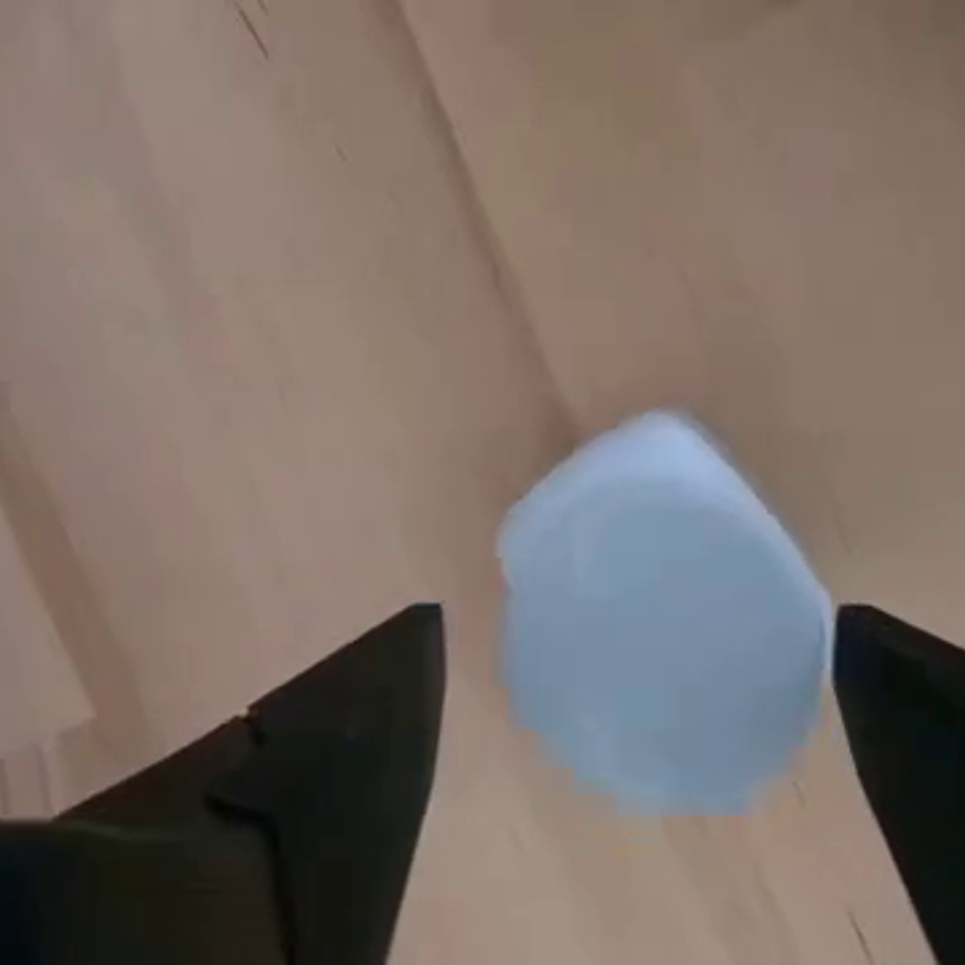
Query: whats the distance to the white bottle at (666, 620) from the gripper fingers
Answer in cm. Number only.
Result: 0.9
